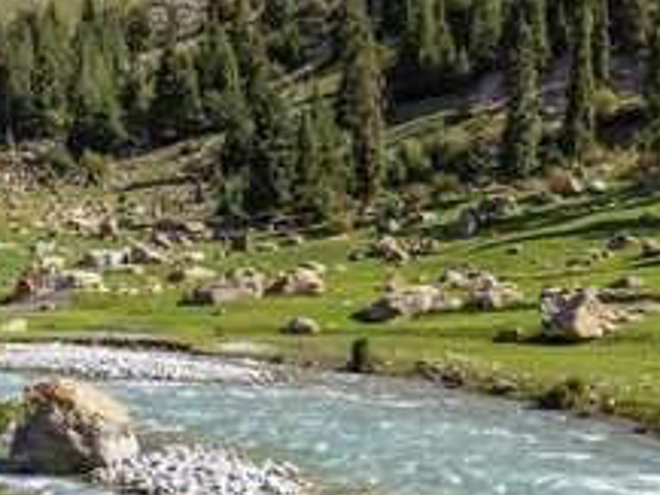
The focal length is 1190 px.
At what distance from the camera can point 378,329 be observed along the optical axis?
232 ft

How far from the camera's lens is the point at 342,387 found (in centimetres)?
5677

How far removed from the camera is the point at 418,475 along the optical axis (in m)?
39.8

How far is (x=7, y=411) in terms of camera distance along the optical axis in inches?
1066

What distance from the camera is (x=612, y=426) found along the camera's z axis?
46.8 metres

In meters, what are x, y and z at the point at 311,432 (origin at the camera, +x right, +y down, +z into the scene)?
(-0.72, 7.41, 47.13)

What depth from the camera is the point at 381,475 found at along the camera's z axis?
40.1 metres

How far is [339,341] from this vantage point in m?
67.7

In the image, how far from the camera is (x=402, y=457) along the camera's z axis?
4239 centimetres

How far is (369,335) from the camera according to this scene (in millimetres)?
68562

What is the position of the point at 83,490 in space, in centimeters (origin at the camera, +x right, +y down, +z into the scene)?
(-839, 832, 4032)

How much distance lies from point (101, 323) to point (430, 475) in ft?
139

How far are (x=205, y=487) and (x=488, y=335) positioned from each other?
30460mm

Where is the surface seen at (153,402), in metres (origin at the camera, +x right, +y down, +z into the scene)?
(-8.09, 7.17, 54.53)
